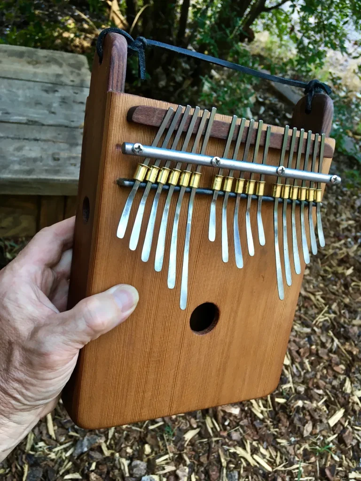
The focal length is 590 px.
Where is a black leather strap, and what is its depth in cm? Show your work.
Location: (225, 63)
Opposite edges: (98, 36), (329, 92)
Span in the image = √((329 − 98)² + (92 − 36)²) = 238 px
Physical span ≈ 17.1 cm
Distance = focal length × physical span ÷ span in the image = 590 × 17.1 ÷ 238 = 42.4 cm
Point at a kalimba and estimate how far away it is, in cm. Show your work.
Location: (190, 246)
Opposite edges: (164, 414), (213, 108)
Span in the image = √((213 − 164)² + (414 − 108)²) = 310 px
Physical span ≈ 22.2 cm
Distance = focal length × physical span ÷ span in the image = 590 × 22.2 ÷ 310 = 42.3 cm
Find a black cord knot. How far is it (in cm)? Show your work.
Location: (132, 47)
Opposite edges: (100, 33), (145, 58)
Span in the image = √((145 − 100)² + (58 − 33)²) = 51 px
Physical span ≈ 3.4 cm
Distance = focal length × physical span ÷ span in the image = 590 × 3.4 ÷ 51 = 39.3 cm
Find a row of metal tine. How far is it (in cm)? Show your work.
Location: (226, 189)
Opposite edges: (128, 196), (320, 196)
Span in the image = 320 − 128 = 192 px
Physical span ≈ 13.0 cm
Distance = focal length × physical span ÷ span in the image = 590 × 13.0 ÷ 192 = 39.9 cm
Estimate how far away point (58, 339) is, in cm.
39.1
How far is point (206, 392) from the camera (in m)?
0.470
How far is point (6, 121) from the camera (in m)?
0.628
